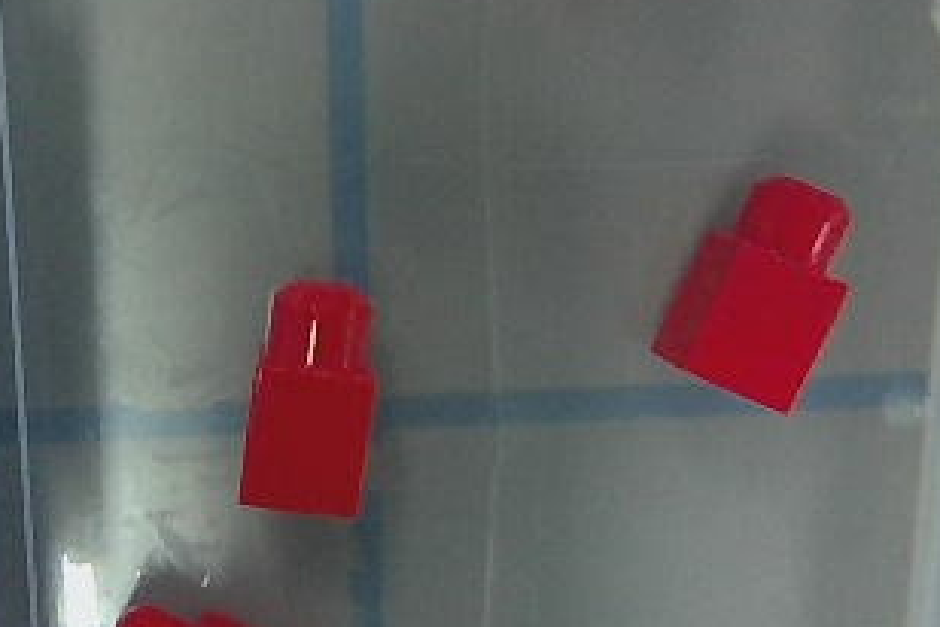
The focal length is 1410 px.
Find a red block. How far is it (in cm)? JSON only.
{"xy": [755, 308], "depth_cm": 35.3}
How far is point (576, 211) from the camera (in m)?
0.38
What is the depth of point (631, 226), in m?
0.38
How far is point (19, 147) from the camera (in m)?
0.38
